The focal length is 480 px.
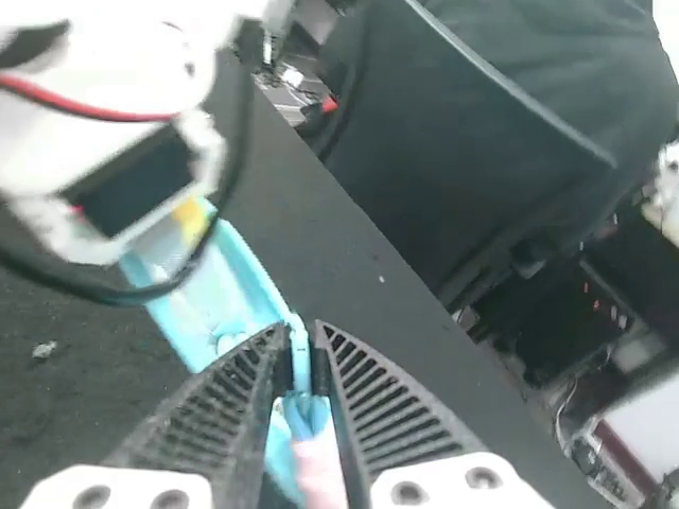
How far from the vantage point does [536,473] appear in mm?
423

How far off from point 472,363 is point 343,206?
21.6cm

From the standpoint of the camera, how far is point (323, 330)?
13.0 cm

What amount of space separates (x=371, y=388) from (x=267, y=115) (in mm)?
538

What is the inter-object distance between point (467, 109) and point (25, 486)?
0.556m

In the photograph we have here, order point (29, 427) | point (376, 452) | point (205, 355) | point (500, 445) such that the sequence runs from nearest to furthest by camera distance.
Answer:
1. point (376, 452)
2. point (205, 355)
3. point (29, 427)
4. point (500, 445)

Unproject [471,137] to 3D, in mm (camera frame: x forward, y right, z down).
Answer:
(595, 173, -140)

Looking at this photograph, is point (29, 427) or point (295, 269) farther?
point (295, 269)

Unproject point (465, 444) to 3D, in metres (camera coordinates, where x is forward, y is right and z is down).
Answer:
(0.087, 0.024, 0.035)

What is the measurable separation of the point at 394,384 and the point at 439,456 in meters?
0.022

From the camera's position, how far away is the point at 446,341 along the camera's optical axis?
1.565ft

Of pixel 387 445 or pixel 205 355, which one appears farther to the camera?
pixel 205 355

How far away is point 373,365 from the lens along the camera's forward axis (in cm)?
11.4

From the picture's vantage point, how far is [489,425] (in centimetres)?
43.2

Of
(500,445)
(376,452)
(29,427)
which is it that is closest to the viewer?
(376,452)

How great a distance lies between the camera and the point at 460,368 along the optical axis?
463mm

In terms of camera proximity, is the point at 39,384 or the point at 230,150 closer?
the point at 39,384

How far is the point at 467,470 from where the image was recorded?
78 mm

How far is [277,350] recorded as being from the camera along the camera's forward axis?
120mm

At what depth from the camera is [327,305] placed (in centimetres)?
43.1

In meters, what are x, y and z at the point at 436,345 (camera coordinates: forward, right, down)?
(0.469, 0.102, 0.092)

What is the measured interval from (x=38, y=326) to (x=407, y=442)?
29.0 cm

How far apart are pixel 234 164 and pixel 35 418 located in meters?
0.302
